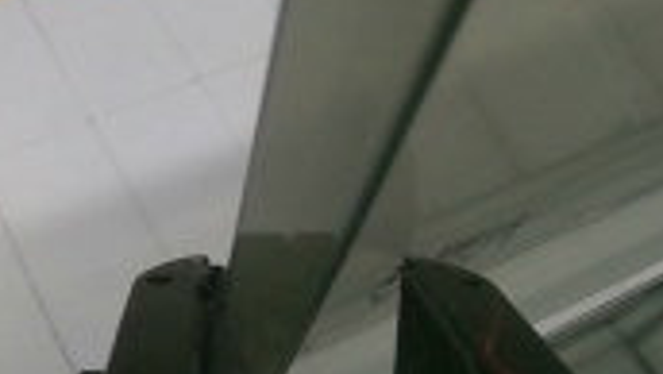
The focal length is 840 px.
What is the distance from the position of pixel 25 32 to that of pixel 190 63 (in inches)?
1.79

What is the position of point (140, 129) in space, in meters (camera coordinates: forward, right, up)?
(0.210, -0.048, 0.014)

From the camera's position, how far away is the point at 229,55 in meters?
0.227

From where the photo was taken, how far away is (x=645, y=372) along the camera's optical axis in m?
0.191

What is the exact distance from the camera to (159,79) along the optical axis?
220 mm

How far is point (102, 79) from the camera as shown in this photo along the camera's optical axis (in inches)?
8.57

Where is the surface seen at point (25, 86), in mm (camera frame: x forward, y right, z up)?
(213, -79, 26)

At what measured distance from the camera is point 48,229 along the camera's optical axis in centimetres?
19.0

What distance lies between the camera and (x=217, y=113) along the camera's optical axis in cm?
21.6

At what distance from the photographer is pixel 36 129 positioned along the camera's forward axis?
206 millimetres

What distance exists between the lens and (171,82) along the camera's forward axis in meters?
0.220

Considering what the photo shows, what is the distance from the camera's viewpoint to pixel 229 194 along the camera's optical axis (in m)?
0.203

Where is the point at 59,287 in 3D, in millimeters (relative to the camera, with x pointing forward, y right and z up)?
(183, -62, -22)
